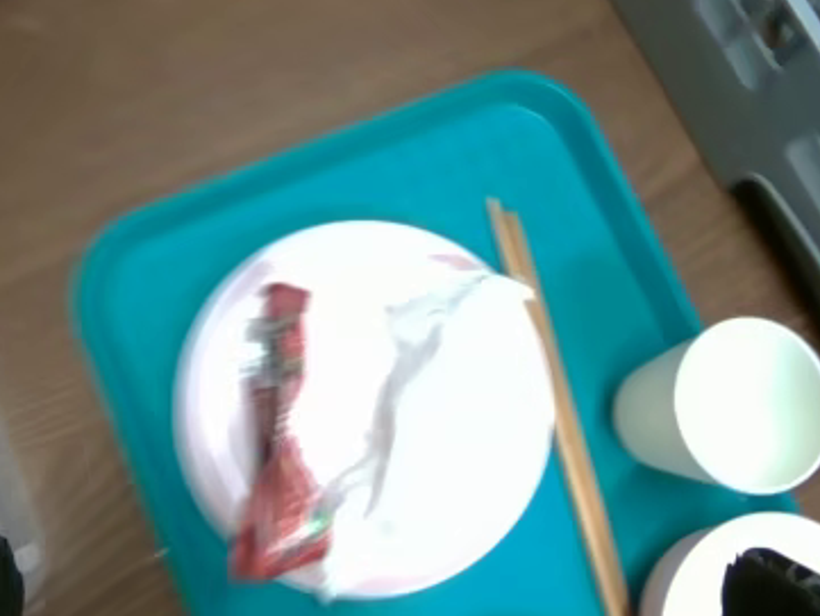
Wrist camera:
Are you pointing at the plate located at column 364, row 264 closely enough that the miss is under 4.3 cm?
No.
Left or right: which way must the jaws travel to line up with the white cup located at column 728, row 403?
For the white cup located at column 728, row 403, it's right.
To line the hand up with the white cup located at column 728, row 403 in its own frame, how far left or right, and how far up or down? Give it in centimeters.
Move the gripper 16.0 cm right and 11.1 cm down.
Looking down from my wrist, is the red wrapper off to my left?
Yes.
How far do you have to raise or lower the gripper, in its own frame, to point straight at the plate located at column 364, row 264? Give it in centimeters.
The up/down move of the end effector in its own frame that lines it up with the plate located at column 364, row 264 is 7.8 cm down.
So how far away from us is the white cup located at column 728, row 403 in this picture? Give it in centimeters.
Depth: 33.3 cm.
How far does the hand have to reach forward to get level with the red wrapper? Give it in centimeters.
18.7 cm forward.
